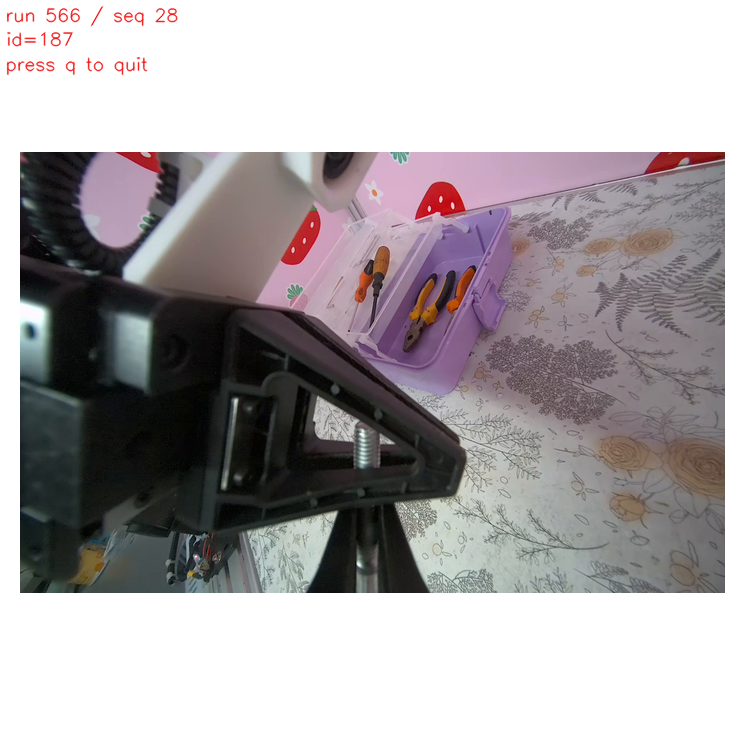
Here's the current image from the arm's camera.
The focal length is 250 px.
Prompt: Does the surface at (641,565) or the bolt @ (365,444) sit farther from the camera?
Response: The surface at (641,565).

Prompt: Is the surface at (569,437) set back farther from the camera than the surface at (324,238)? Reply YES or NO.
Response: NO.

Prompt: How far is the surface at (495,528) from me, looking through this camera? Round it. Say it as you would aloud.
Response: Twenty-three centimetres.

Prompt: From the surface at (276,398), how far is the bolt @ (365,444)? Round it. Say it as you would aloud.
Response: Three centimetres.

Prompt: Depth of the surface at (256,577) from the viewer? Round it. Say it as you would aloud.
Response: Thirty-five centimetres.

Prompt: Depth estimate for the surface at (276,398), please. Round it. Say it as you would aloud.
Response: Eight centimetres.

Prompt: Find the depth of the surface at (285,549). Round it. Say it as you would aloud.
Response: Thirty-four centimetres.

